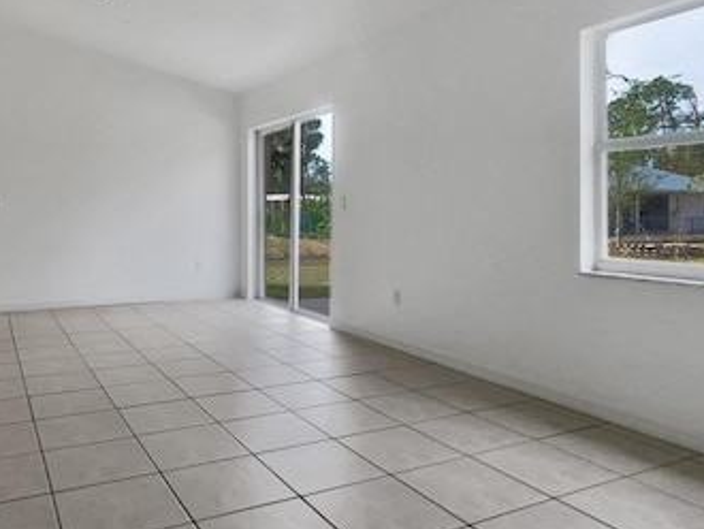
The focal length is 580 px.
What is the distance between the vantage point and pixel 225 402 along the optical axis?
10.3ft

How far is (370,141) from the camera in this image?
4.66 metres

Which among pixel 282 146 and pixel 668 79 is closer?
pixel 668 79

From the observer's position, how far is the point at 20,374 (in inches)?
134

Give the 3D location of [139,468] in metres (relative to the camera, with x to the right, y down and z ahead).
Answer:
(-0.88, 0.83, 2.28)

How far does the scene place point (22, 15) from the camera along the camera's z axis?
16.2 feet

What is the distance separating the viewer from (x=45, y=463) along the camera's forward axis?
224cm

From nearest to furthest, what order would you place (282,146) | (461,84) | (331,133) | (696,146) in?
(696,146)
(461,84)
(331,133)
(282,146)

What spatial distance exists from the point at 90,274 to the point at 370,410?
4070 millimetres

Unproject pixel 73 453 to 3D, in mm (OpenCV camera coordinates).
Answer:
(-1215, 815, 2363)

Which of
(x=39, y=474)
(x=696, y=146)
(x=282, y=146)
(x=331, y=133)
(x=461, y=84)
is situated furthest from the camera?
(x=282, y=146)

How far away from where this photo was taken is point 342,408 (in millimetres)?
3166

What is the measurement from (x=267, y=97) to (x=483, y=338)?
12.0ft

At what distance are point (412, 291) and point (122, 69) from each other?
409cm

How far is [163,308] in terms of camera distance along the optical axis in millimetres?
5980

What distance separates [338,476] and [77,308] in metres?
4.50

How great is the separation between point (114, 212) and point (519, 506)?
513 cm

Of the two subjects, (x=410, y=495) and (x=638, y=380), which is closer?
(x=410, y=495)

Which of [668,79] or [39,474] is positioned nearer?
[39,474]

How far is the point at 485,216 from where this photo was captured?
148 inches

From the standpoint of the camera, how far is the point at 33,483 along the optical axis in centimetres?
208

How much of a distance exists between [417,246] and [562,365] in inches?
51.3

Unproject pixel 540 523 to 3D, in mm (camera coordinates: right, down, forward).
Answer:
(596, 860, 2144)
